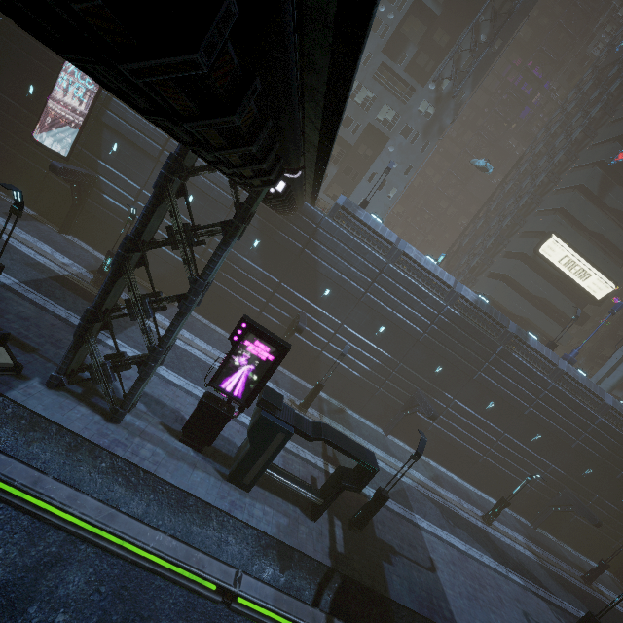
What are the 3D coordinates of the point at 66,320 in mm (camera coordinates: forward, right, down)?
(15234, -11973, 452)

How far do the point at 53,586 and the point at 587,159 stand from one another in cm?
5327

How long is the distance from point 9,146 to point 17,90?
3731 millimetres

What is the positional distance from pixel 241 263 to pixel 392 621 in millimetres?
21614

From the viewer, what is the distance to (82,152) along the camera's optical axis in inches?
862

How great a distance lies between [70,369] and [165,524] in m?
6.70

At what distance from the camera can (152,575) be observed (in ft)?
31.5

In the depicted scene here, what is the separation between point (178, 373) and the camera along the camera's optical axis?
55.9ft

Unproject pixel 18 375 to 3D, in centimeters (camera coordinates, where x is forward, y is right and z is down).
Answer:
(1130, -1064, 231)

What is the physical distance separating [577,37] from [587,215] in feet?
141

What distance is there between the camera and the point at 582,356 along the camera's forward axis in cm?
4528

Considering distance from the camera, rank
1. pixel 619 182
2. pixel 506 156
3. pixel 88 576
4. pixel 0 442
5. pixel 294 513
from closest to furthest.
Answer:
pixel 88 576
pixel 0 442
pixel 294 513
pixel 619 182
pixel 506 156

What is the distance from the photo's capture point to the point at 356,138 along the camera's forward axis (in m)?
34.9

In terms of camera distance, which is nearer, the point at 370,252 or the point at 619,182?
the point at 370,252

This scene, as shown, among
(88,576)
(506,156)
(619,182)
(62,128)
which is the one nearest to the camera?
(88,576)

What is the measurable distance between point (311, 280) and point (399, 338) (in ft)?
28.7

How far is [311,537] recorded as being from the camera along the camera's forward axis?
42.8 feet

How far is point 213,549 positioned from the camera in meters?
11.1

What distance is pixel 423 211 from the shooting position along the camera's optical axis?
59.8m

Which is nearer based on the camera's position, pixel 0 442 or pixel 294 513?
pixel 0 442

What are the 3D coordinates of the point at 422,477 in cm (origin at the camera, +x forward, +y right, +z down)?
(2444, 874, 1302)

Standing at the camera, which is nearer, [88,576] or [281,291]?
[88,576]

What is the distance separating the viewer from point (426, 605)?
1366 cm
